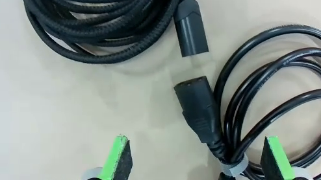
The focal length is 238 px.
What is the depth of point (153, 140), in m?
0.177
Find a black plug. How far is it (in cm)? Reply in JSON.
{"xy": [198, 110], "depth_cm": 15.4}
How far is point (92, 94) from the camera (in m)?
0.163
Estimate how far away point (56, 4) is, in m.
0.124
